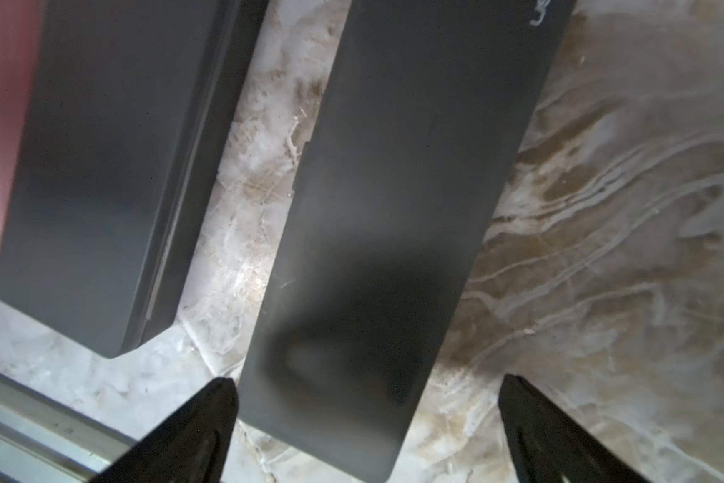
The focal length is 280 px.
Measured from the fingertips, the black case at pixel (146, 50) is 141 millimetres away.
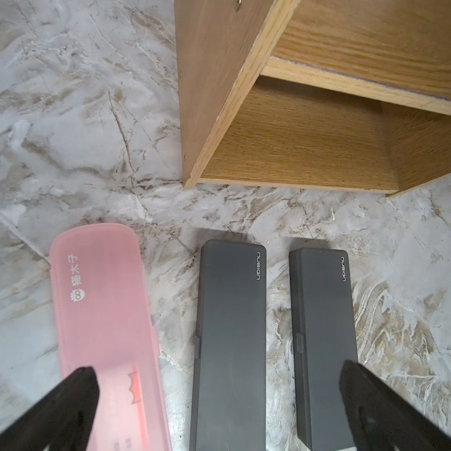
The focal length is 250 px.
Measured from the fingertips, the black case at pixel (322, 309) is 218 millimetres away.
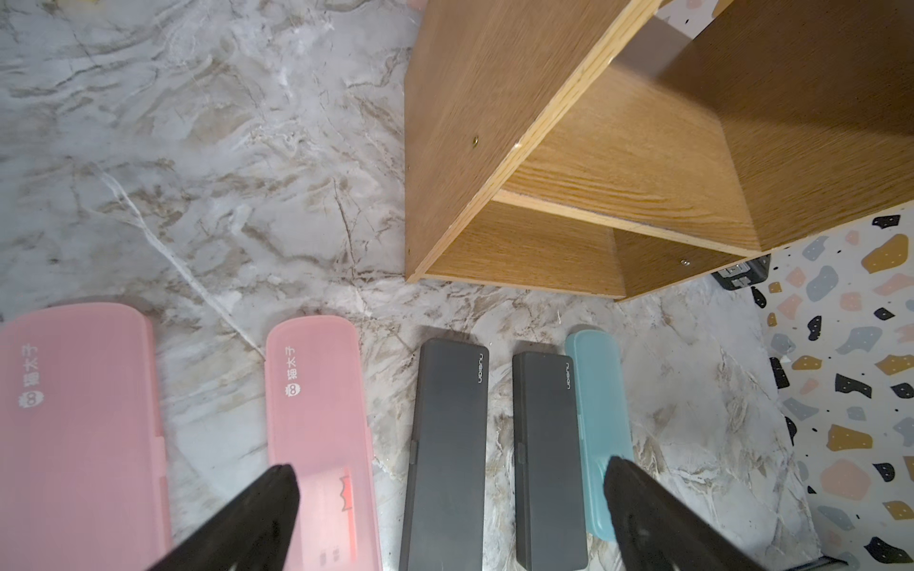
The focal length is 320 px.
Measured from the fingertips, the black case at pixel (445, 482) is 211 millimetres away.
